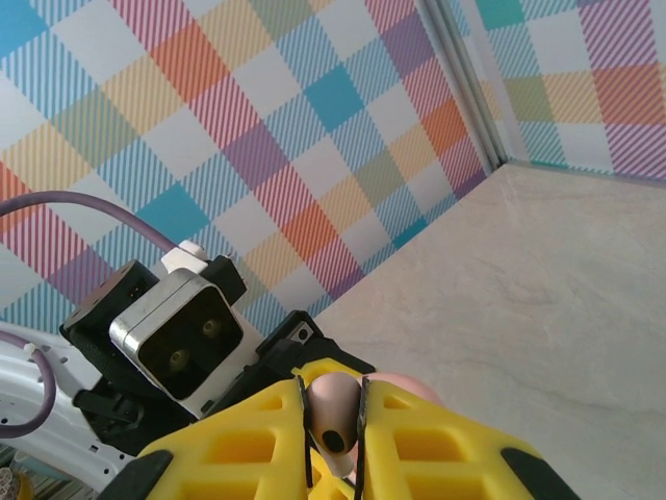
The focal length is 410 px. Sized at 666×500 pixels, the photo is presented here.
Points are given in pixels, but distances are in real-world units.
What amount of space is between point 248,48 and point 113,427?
1.881 feet

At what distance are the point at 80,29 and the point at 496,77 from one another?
0.677 metres

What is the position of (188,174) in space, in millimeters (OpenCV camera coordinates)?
(-230, -127, 673)

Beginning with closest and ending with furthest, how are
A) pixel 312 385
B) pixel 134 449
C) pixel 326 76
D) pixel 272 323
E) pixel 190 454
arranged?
pixel 190 454, pixel 312 385, pixel 134 449, pixel 326 76, pixel 272 323

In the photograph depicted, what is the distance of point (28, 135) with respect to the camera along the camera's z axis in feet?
1.907

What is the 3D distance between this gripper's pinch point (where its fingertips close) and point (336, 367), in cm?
9.2

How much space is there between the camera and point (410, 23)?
0.735 meters

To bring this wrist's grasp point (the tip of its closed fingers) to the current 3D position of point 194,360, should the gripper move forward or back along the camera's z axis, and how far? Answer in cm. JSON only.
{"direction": "forward", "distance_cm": 8.0}

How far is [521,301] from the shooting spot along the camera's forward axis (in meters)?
0.547

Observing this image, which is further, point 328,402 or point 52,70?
point 52,70

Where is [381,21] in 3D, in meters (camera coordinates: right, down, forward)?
(0.094, -0.404, 0.714)

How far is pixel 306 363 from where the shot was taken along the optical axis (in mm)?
191

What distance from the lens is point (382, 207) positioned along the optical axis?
2.717ft

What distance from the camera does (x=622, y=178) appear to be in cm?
62.8

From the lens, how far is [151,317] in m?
0.158

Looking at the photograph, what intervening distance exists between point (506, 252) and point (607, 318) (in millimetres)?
190

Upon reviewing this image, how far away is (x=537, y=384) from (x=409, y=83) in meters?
0.569

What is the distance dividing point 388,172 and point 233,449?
775mm

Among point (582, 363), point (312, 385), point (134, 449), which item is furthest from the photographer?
point (582, 363)

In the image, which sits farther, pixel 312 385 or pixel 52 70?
pixel 52 70

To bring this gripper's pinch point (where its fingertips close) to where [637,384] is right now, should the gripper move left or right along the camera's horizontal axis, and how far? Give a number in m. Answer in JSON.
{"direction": "right", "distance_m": 0.302}

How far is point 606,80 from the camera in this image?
57.0 centimetres

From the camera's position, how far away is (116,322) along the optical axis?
0.160m

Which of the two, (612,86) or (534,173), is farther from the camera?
(534,173)

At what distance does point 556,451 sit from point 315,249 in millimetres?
516

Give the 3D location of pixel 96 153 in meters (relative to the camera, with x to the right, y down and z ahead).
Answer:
(-0.353, -0.149, 0.617)

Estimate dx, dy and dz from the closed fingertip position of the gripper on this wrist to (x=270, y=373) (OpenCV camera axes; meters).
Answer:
(-0.030, 0.025, 0.108)
